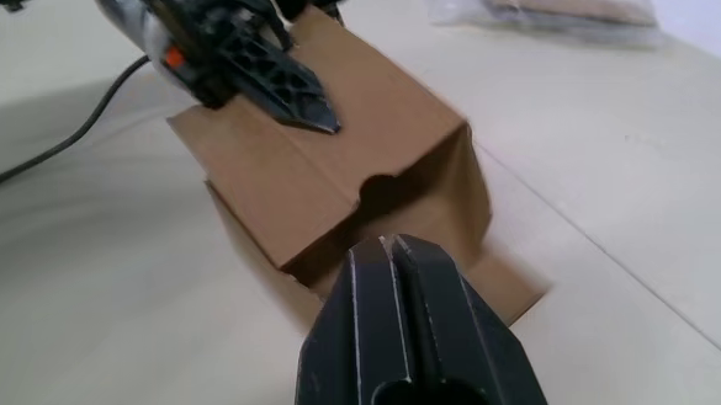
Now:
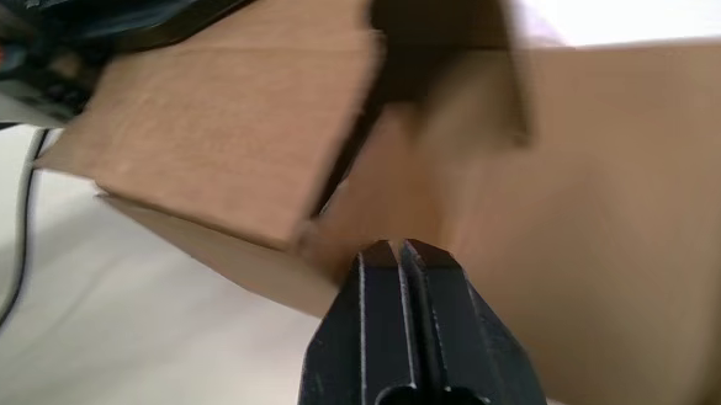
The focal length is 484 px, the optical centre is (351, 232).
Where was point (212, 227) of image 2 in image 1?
moved
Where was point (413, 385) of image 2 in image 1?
on the gripper
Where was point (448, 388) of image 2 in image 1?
on the gripper
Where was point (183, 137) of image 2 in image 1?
moved
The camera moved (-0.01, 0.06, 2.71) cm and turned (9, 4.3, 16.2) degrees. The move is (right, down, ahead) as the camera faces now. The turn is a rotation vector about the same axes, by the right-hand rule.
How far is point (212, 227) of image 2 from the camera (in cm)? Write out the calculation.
Match in image 1: it moved, so can't triangulate
Estimated depth ≈ 8.7 cm
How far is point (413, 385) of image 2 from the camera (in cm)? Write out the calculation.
Match in image 1: it moves with the camera, so can't triangulate
Estimated depth ≈ 6.1 cm
